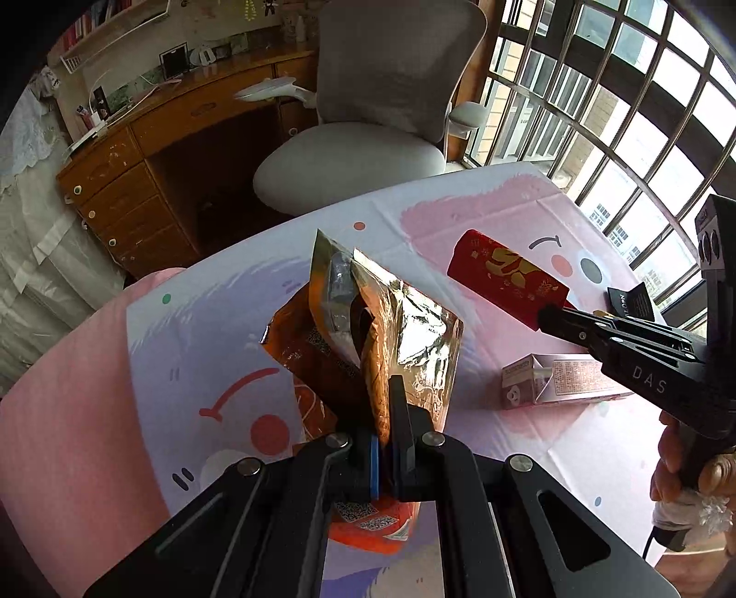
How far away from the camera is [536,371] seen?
184mm

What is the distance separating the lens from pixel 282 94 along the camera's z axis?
2.105ft

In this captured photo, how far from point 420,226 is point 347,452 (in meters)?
0.277

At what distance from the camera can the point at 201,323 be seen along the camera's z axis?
0.787 feet

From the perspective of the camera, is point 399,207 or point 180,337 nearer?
point 180,337

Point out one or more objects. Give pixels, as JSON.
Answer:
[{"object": "foil bag", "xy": [391, 322]}]

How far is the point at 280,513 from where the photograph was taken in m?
0.051

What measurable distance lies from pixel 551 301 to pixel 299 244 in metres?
0.245

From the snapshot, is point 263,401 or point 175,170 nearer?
point 263,401

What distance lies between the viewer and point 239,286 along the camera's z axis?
0.856 ft

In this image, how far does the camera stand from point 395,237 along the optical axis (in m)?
0.298

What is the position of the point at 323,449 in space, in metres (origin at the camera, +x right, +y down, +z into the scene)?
(-0.016, 0.039, 0.076)

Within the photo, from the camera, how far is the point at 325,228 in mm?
300

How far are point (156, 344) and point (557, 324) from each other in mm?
358

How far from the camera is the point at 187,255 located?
1.088 metres

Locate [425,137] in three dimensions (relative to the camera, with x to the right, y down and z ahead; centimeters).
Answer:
(15.3, -57.5, 77.0)

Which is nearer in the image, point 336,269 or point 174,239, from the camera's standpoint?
point 336,269

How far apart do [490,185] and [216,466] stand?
47.1 centimetres
